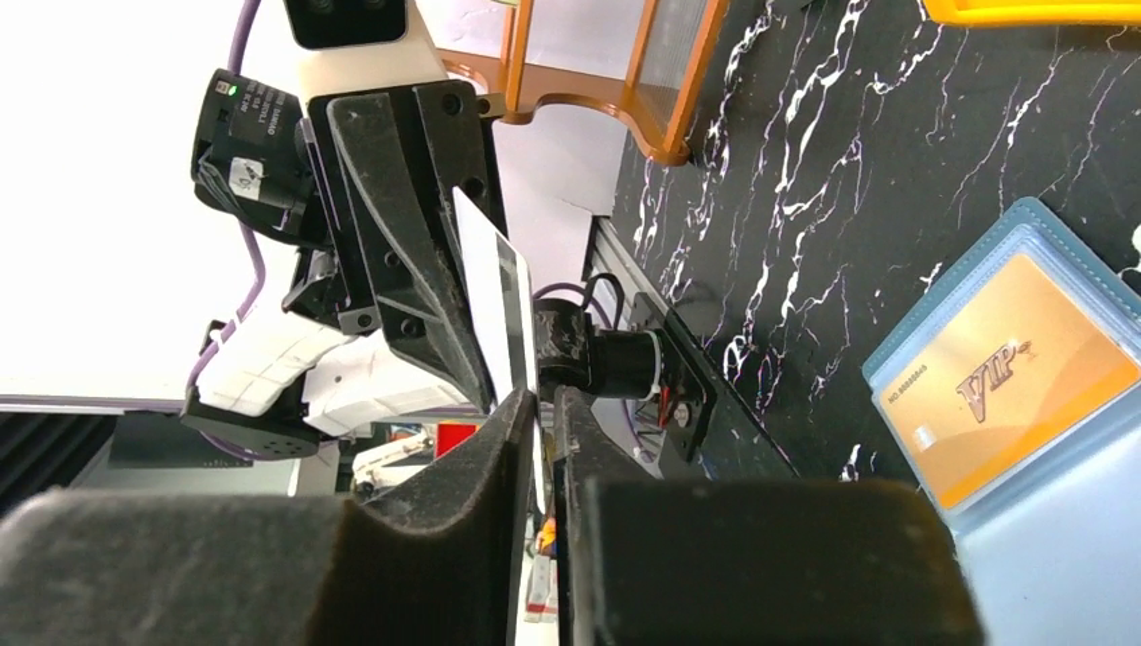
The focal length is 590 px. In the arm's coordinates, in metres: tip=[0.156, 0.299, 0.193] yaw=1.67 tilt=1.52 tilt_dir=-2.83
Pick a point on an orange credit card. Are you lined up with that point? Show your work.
Orange credit card: pixel (1020, 369)
Where the gripper would land if lowered vertically: (1054, 432)
Error right in the picture ≈ -0.002 m
Error up in the picture ≈ 0.023 m
Picture right, in the arm's axes = (cos(yaw), sin(yaw)) = (cos(1.67), sin(1.67)) = (-0.099, 0.995)
Picture up, in the arm's axes = (-sin(yaw), cos(yaw)) = (-0.995, -0.099)
Move = error right * picture right + error up * picture up = -0.002 * (-0.099, 0.995) + 0.023 * (-0.995, -0.099) = (-0.023, -0.004) m
Goal = tip + move = (0.156, 0.299) + (-0.023, -0.004) = (0.133, 0.295) m
Length of the move = sqrt((-0.023)^2 + (-0.004)^2) = 0.023 m
Lined up (within 0.02 m)? 0.023 >= 0.02, so no
